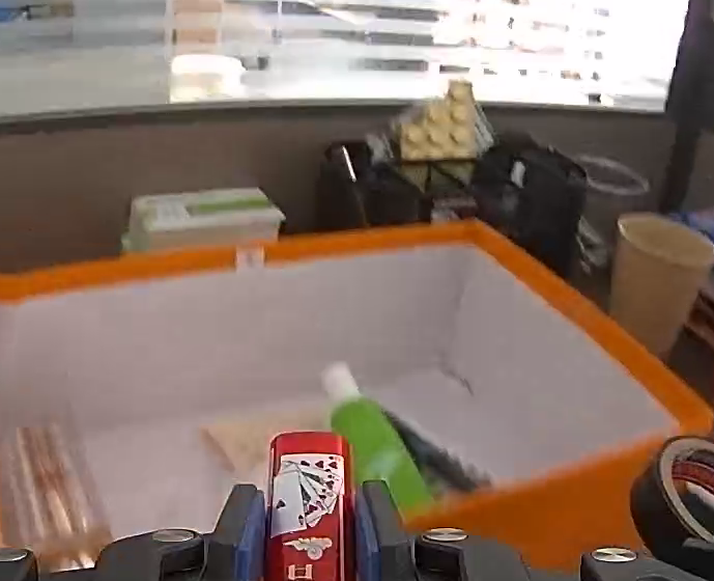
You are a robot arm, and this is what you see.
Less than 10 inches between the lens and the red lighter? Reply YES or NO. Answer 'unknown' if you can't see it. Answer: YES
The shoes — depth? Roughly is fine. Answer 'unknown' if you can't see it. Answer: unknown
